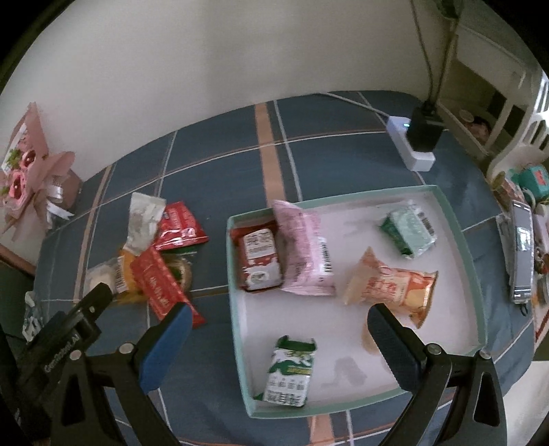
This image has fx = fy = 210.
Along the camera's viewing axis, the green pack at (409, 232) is 206 mm out.
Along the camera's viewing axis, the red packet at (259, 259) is 226 mm out.
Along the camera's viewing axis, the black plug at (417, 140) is 234 mm out.
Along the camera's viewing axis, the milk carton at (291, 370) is 174 mm out.
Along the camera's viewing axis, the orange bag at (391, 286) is 176 mm out.
